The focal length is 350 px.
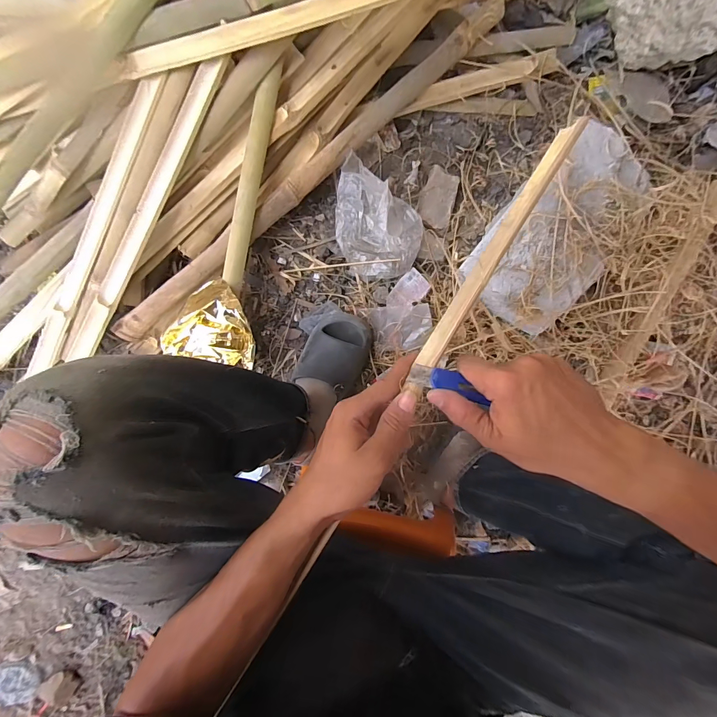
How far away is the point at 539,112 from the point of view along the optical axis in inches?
26.97

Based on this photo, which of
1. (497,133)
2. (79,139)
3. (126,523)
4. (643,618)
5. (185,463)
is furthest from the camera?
(497,133)

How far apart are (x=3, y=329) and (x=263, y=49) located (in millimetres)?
687

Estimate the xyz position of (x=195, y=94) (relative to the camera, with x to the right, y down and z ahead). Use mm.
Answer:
(-265, -429, 574)

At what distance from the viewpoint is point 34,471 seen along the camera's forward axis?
0.208 metres

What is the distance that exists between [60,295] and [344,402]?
633mm

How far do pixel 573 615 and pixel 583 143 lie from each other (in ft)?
2.316

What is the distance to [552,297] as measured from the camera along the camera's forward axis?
0.623 metres

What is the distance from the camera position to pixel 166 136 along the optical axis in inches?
23.10

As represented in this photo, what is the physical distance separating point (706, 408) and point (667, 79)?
65.7cm

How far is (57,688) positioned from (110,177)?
97.6 centimetres

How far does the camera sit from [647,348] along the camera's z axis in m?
0.655

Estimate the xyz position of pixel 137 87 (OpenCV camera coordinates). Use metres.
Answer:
(-0.361, -0.442, 0.576)

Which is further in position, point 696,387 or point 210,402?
point 696,387

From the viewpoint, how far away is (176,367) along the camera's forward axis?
0.323 meters

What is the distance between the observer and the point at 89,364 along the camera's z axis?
26.7 centimetres

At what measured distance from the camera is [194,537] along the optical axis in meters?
0.285

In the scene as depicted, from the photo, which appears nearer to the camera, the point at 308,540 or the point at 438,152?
the point at 308,540

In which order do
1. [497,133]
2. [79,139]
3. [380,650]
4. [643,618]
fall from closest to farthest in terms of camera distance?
[643,618], [380,650], [79,139], [497,133]

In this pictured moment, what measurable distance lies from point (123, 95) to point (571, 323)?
873 millimetres

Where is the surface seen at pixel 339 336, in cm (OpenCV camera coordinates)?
(-3.7, -4.3, 69.0)

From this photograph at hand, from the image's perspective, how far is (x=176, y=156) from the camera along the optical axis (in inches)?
23.31

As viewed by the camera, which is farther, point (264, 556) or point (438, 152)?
point (438, 152)
